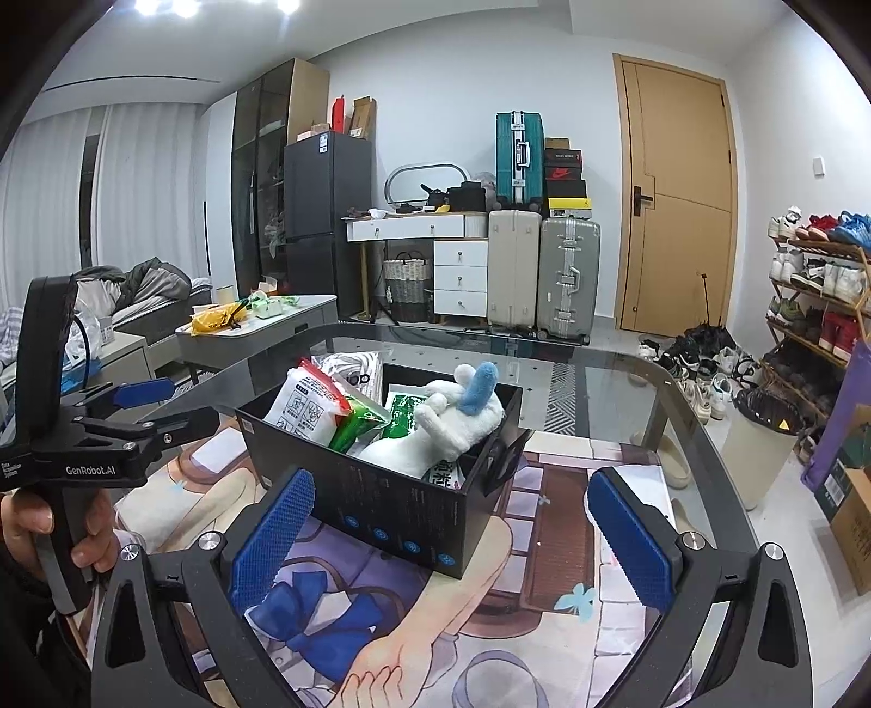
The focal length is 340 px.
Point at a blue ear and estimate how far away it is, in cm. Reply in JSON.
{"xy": [482, 386], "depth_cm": 17.8}
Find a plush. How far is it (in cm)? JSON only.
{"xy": [461, 412], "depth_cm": 18.2}
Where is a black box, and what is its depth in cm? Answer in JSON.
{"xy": [428, 524], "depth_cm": 16.2}
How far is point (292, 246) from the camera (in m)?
2.225
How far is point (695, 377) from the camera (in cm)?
144.3
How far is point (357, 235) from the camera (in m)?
2.082
